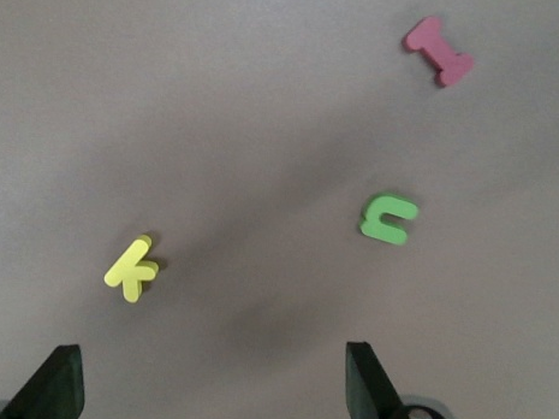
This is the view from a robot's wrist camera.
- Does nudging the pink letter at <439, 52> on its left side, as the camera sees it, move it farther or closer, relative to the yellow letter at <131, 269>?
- Farther.
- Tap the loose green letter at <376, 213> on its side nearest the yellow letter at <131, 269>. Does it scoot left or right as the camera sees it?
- Right.
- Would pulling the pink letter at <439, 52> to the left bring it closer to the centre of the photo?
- Yes.
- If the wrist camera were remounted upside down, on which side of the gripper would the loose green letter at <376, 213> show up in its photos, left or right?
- Left.
